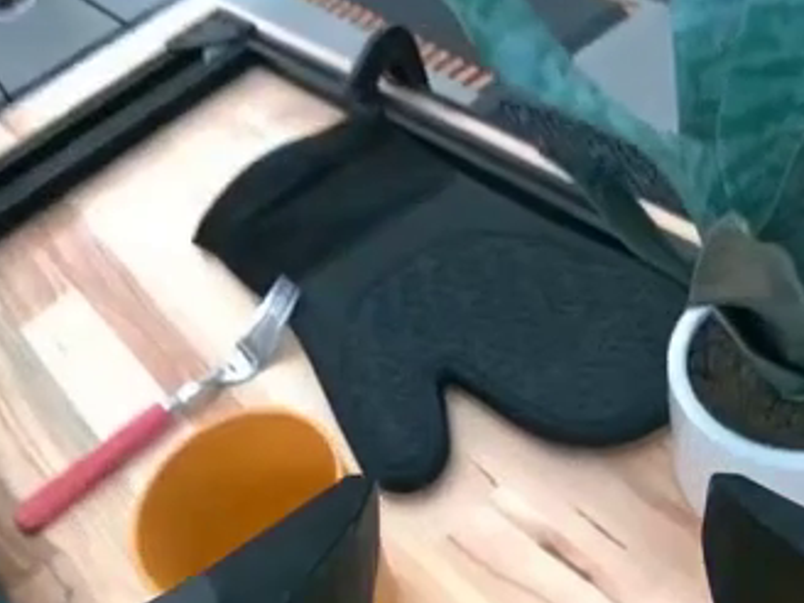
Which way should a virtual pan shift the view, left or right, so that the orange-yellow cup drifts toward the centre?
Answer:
left
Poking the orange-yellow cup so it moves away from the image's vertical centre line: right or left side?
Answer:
right
